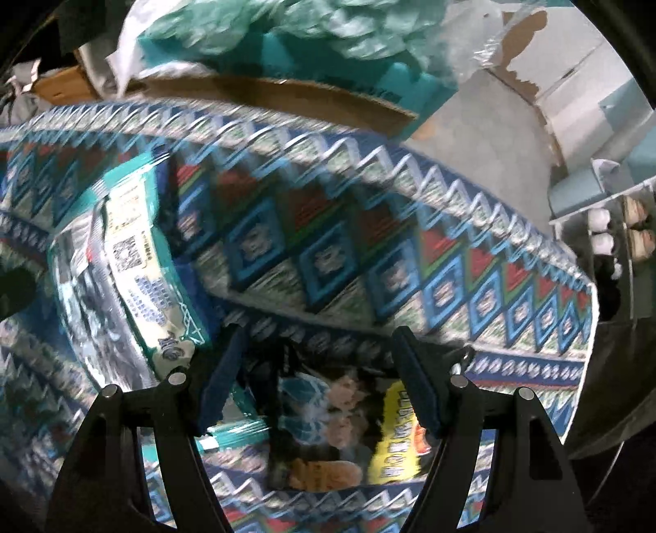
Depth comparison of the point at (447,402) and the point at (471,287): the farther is the point at (471,287).
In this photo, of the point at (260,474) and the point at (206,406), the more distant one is the point at (260,474).
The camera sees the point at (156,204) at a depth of four inches.
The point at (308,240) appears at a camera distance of five inches.
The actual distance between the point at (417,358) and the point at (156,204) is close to five inches.
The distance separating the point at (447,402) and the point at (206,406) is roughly three inches.
